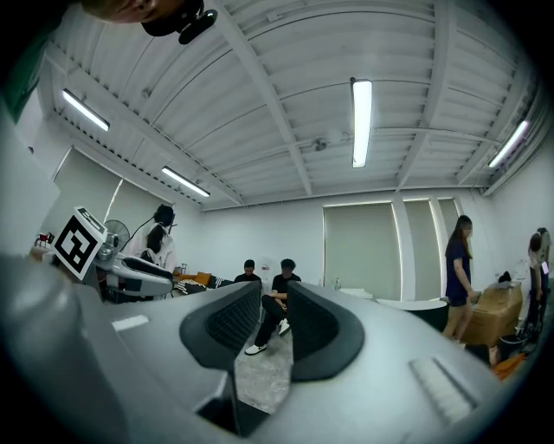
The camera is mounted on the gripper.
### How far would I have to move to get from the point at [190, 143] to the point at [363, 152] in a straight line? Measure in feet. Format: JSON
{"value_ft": 8.5}

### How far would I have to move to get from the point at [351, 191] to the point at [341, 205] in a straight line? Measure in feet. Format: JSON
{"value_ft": 1.2}

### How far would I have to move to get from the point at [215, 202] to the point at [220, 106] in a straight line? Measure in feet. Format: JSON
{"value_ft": 10.0}

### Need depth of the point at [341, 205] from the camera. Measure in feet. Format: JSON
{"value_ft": 8.6}

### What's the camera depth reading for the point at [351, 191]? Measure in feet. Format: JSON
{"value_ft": 7.8}

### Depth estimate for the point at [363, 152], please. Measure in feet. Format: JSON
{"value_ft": 4.4}

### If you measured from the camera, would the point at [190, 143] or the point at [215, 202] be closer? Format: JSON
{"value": "point at [190, 143]"}

